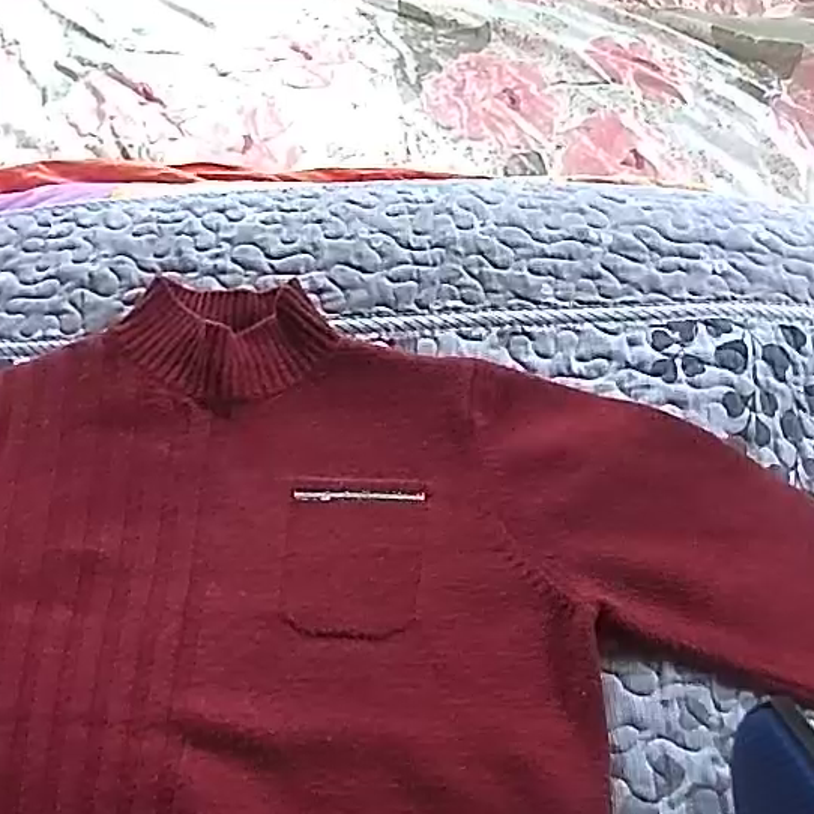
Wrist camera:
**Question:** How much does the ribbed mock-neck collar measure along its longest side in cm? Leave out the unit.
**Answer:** 17.2

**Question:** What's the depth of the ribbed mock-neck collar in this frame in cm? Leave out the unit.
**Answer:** 65.3

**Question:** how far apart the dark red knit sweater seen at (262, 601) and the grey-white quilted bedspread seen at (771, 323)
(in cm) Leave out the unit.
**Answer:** 41.6

